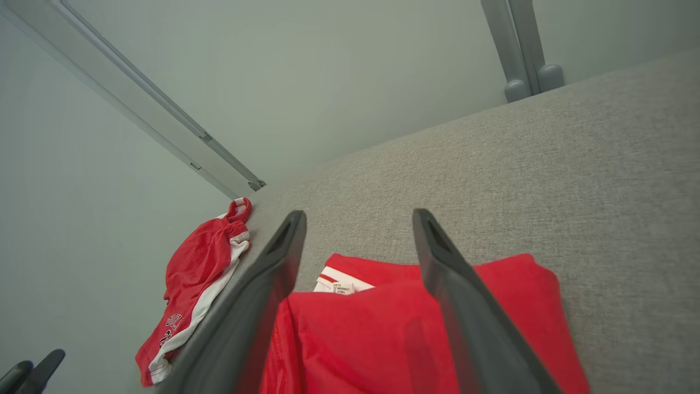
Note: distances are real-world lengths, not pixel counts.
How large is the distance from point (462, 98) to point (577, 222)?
18.62 inches

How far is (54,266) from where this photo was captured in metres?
0.67

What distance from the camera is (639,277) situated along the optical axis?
13.5cm

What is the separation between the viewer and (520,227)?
0.19 meters

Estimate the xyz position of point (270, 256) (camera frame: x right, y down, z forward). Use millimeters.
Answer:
(-25, 19, 83)

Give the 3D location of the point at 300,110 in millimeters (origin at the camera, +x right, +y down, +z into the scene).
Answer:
(-136, -230, 737)

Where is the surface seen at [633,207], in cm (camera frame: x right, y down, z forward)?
(17.1, 0.7, 15.7)

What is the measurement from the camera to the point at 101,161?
2.469 ft

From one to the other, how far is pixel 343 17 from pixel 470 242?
514mm

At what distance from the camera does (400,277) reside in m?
0.21

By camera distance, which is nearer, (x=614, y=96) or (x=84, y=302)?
(x=614, y=96)

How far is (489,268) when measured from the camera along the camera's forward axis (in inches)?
6.83

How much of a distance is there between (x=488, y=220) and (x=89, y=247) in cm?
97.7

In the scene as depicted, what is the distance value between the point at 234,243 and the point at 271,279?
1.199 ft

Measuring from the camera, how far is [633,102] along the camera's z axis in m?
0.21

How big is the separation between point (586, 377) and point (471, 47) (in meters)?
0.53

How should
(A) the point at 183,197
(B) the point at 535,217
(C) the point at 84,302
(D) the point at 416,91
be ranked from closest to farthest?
(B) the point at 535,217
(D) the point at 416,91
(C) the point at 84,302
(A) the point at 183,197

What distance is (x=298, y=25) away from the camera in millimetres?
565

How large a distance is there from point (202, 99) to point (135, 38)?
221 millimetres

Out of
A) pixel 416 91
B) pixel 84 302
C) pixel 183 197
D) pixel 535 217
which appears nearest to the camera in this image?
pixel 535 217

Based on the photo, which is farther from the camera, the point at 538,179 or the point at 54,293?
the point at 54,293

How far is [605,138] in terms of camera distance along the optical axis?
19.8cm

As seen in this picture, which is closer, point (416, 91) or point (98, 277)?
point (416, 91)
